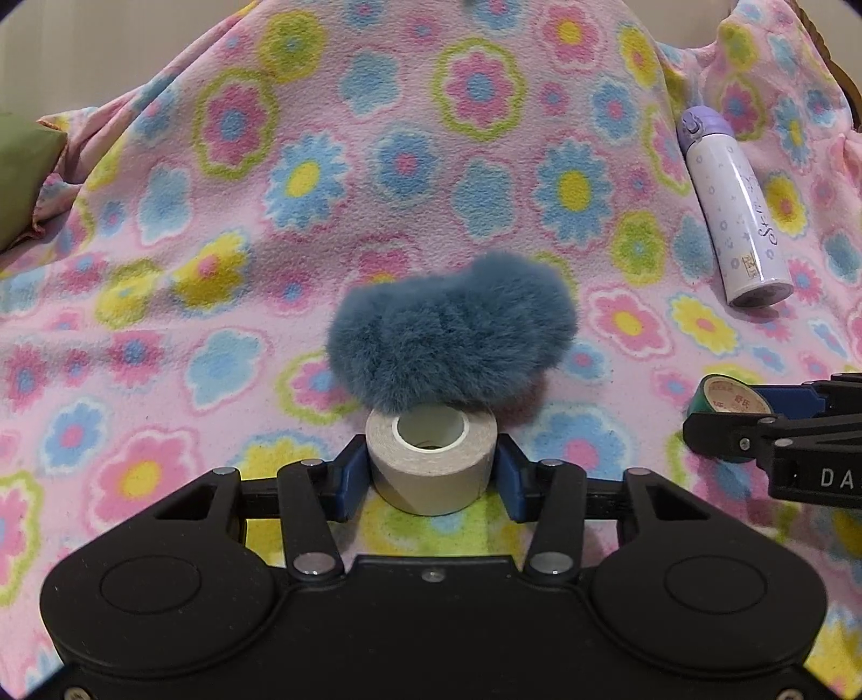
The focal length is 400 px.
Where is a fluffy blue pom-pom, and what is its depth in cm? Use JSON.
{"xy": [450, 345], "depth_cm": 13.4}
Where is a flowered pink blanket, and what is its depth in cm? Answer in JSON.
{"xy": [178, 280], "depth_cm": 21.8}
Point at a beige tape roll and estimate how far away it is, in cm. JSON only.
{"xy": [429, 488], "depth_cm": 12.5}
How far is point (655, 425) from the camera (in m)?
0.172
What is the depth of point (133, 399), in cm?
17.4
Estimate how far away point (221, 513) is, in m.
0.073
